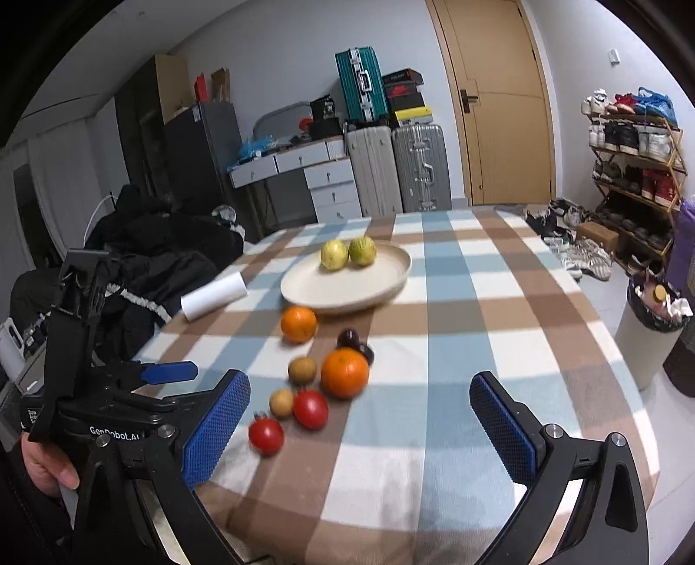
Which object has the smaller footprint in reality, the yellow fruit at (334, 252) or the smaller red tomato at (309, 407)?
The smaller red tomato
Can you tell whether the smaller red tomato at (309, 407) is farther from the camera or closer to it than the yellow fruit at (334, 252)?
Closer
